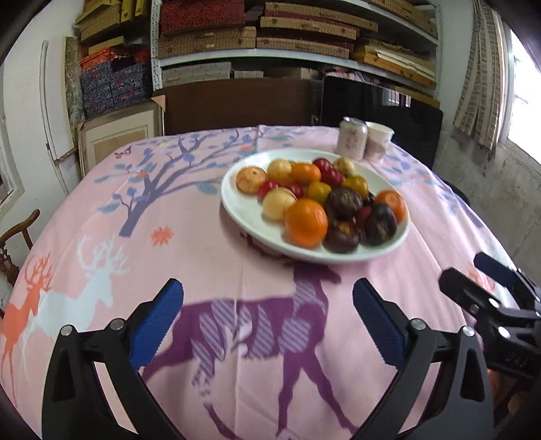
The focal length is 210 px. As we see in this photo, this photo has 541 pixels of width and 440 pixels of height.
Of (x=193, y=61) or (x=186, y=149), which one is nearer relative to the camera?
(x=186, y=149)

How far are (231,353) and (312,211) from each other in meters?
0.15

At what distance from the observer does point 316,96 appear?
3.270ft

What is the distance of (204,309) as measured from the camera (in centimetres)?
16.9

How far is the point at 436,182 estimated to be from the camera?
14.01 inches

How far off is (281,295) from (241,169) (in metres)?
0.18

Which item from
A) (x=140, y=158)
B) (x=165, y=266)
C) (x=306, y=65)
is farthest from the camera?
(x=306, y=65)

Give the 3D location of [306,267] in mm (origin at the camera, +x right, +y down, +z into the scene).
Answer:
(40, 45, 208)

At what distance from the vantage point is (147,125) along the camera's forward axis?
0.91 metres

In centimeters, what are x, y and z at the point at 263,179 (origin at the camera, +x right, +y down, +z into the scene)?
(-0.5, -5.9, 28.0)

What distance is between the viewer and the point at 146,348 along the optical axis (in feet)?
0.21

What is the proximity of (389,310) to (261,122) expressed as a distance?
115.4cm

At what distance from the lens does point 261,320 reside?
16.5 centimetres

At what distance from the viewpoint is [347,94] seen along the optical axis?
0.91 metres

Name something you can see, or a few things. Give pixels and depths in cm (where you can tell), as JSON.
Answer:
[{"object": "wooden chair", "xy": [21, 226]}, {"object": "white plate", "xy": [237, 206]}, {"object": "window", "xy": [524, 95]}, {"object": "drink can", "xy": [353, 137], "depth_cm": 38.7}, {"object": "paper cup", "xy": [379, 140], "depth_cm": 39.1}, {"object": "pink deer-print tablecloth", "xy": [203, 257], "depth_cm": 21.4}]

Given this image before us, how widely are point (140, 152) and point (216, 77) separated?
0.79 m

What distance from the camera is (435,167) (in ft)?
3.94

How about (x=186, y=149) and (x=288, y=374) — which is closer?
(x=288, y=374)
